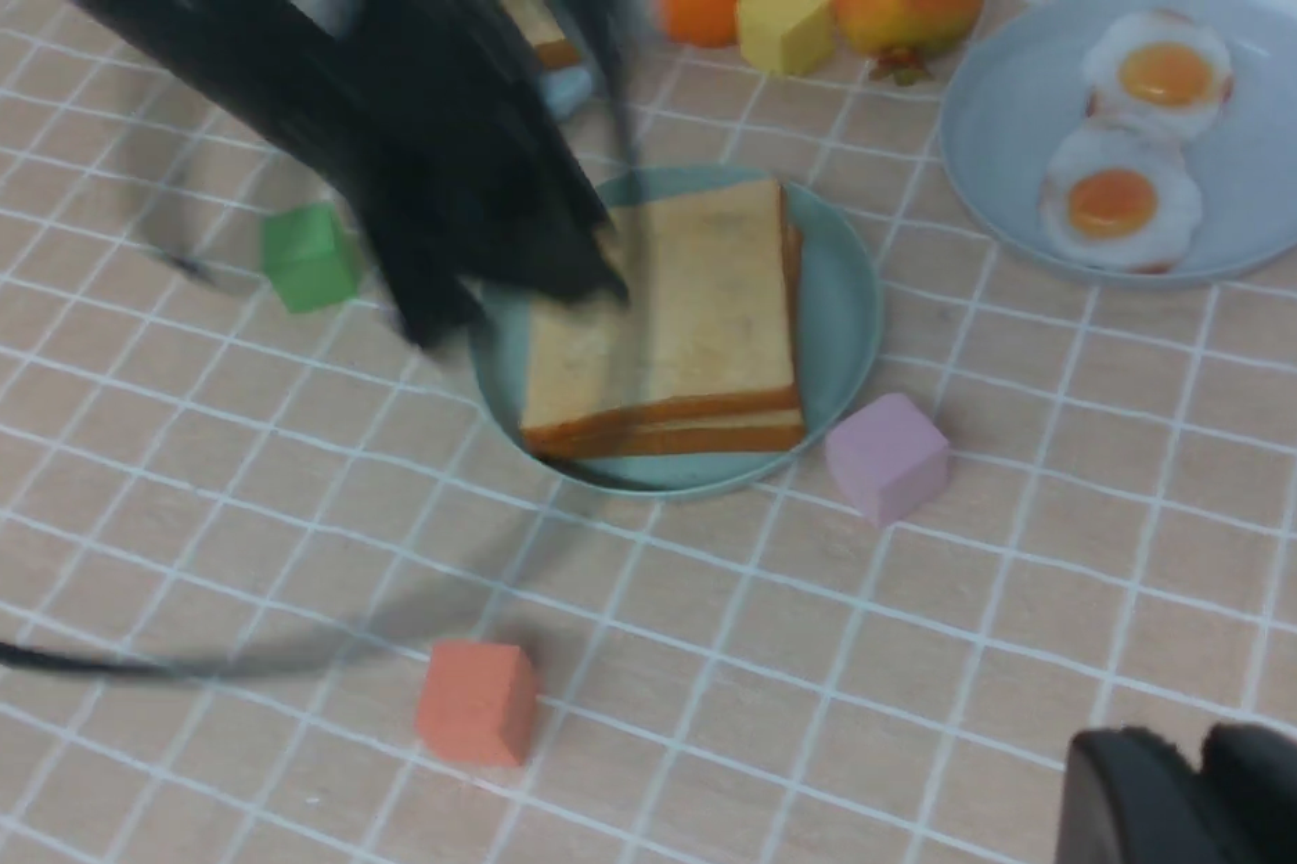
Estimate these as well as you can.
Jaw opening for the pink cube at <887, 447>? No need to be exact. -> 4cm
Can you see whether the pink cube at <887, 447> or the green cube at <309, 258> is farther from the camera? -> the green cube
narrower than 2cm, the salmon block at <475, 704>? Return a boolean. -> false
